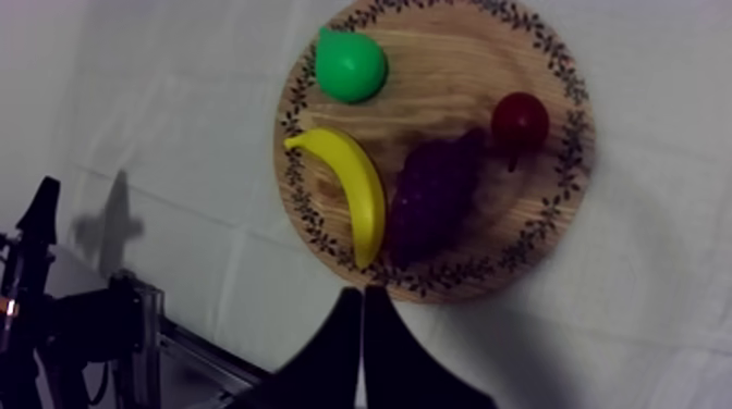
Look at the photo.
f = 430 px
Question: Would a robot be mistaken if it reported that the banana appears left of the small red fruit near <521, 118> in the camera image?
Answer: no

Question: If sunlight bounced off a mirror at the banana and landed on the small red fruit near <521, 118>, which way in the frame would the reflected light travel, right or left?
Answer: right

